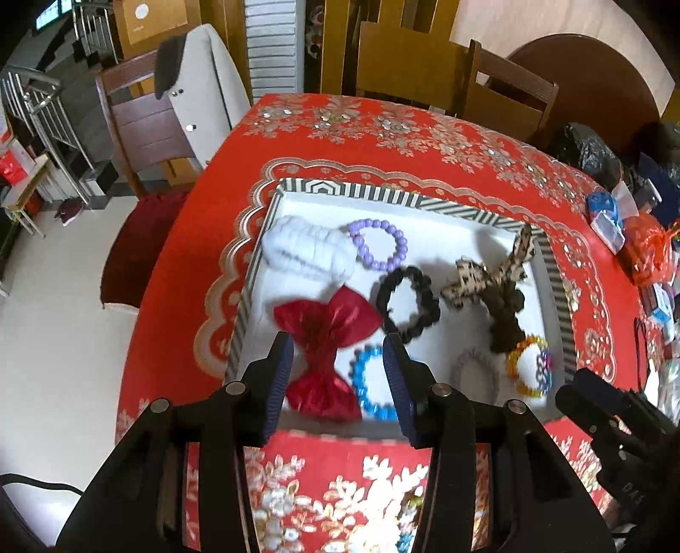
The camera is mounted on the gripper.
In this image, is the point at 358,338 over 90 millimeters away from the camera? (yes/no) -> yes
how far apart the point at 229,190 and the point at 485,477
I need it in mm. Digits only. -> 421
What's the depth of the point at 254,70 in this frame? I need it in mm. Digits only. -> 722
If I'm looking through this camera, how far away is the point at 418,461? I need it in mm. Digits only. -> 173
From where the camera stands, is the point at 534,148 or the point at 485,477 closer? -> point at 485,477
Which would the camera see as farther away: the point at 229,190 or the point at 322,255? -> point at 229,190
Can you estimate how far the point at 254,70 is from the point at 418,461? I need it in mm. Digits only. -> 1150
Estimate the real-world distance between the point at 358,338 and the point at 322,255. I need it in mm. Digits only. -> 74
